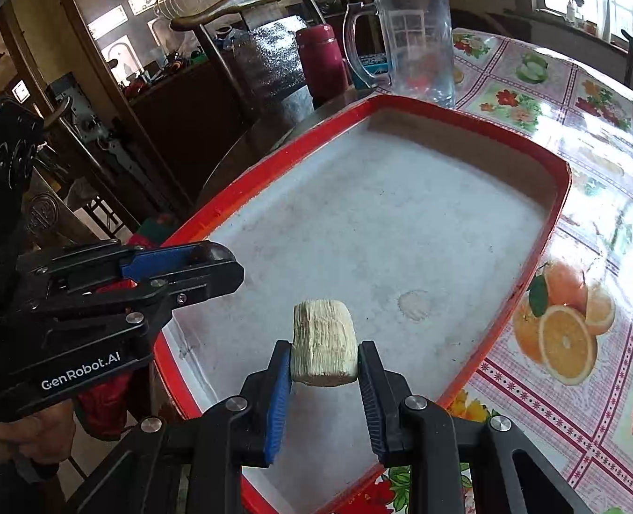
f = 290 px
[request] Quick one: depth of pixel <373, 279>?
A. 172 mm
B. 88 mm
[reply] A. 172 mm
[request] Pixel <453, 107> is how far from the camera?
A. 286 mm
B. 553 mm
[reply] A. 286 mm
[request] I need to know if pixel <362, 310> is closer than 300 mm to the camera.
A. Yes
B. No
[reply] A. Yes
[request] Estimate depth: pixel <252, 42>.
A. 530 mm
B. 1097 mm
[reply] A. 530 mm
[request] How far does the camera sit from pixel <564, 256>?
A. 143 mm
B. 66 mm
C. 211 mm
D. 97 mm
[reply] A. 143 mm
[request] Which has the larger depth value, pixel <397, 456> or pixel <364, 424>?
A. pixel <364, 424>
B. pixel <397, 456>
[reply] A. pixel <364, 424>
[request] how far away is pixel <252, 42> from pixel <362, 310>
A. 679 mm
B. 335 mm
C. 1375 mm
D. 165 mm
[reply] A. 679 mm
